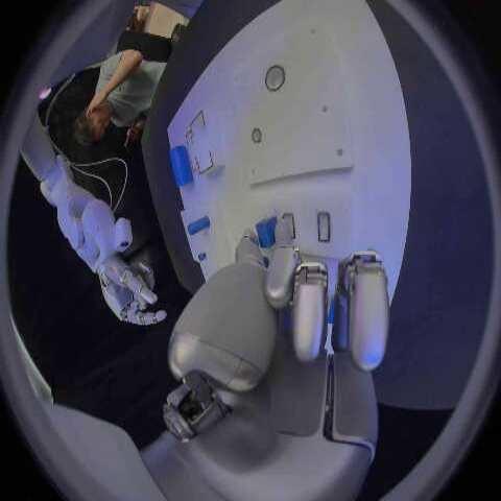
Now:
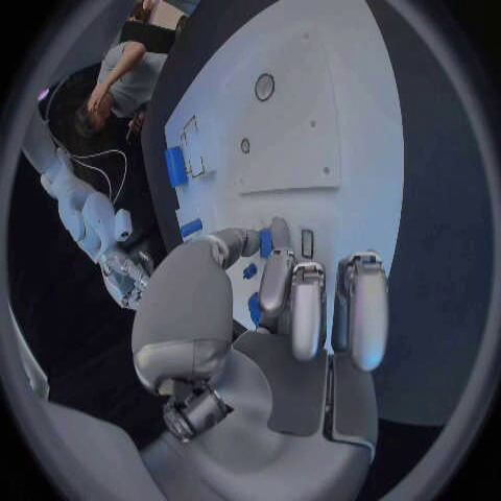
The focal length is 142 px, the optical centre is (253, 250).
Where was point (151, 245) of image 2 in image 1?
[152, 255]
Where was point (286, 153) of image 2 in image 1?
[299, 139]
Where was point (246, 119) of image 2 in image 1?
[257, 109]
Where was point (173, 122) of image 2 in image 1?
[177, 122]
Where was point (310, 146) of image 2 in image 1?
[323, 130]
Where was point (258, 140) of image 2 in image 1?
[270, 129]
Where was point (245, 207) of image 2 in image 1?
[257, 197]
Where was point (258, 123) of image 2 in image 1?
[269, 112]
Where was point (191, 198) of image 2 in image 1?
[198, 196]
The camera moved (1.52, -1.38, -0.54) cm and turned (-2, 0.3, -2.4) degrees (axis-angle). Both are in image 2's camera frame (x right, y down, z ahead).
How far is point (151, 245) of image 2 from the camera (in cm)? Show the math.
In image 1: (152, 255)
Lens distortion: too large to triangulate
Depth ≈ 86.2 cm
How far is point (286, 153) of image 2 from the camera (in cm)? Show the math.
In image 1: (299, 139)
Lens distortion: too large to triangulate
Depth ≈ 11.1 cm
